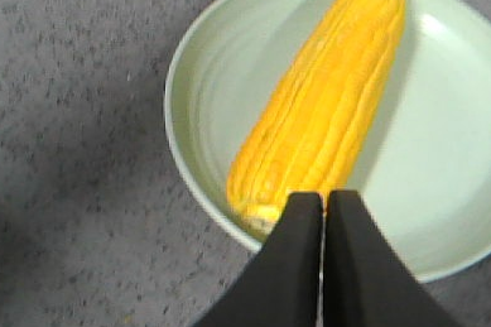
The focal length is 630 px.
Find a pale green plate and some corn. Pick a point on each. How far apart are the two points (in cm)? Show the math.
Pale green plate: pixel (448, 173), depth ≈ 32.6 cm
Corn: pixel (303, 144), depth ≈ 27.9 cm
Difference in the image plane ≈ 7.6 cm
Depth difference = 32.6 - 27.9 = 4.7 cm
Straight-line distance = sqrt(difference in the image plane^2 + depth difference^2) = sqrt(7.6^2 + 4.7^2) = 8.9 cm
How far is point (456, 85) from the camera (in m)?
0.361
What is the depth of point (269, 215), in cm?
27.1
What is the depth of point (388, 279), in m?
0.086
